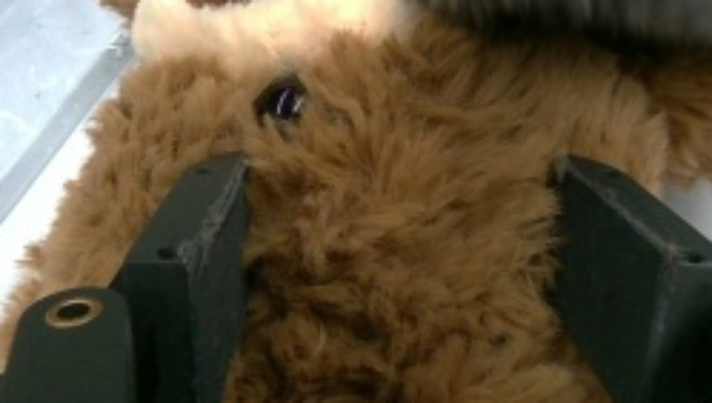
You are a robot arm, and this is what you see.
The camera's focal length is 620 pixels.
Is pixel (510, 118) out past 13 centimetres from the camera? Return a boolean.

False

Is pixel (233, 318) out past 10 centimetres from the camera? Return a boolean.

False

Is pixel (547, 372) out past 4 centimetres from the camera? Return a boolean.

True

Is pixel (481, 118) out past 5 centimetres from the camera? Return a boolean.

True

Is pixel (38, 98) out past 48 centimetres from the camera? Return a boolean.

False

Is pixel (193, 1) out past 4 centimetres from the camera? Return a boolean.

True

